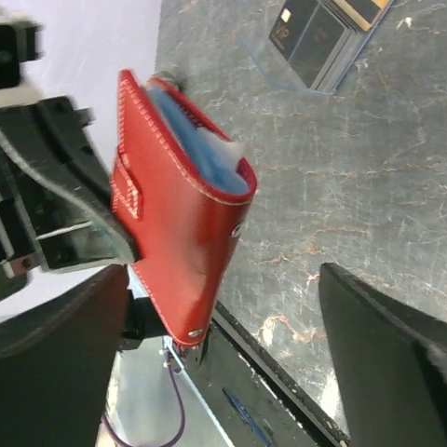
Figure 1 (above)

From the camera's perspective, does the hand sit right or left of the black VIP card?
left
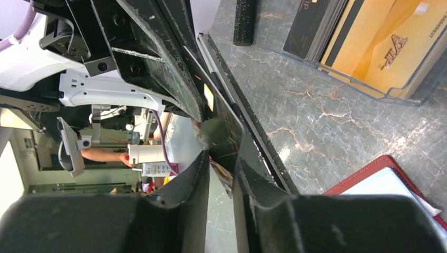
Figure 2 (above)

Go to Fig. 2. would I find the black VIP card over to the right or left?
right
